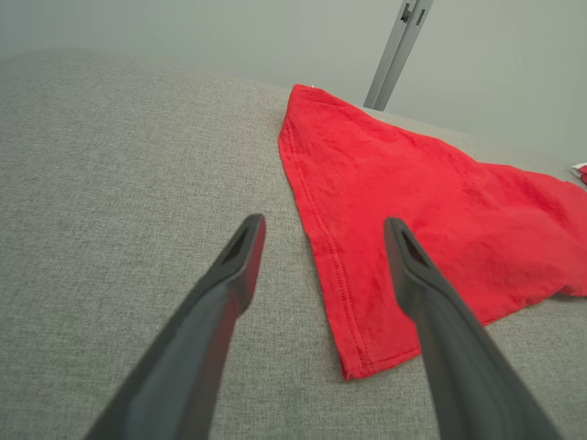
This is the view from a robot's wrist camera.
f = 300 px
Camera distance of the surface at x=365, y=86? 73 cm.
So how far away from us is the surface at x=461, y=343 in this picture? 6 cm.
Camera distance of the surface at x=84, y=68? 34 cm.
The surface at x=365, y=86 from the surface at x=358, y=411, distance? 74 cm.
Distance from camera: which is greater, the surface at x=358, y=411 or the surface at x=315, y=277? The surface at x=315, y=277.
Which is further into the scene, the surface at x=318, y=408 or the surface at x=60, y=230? The surface at x=60, y=230.
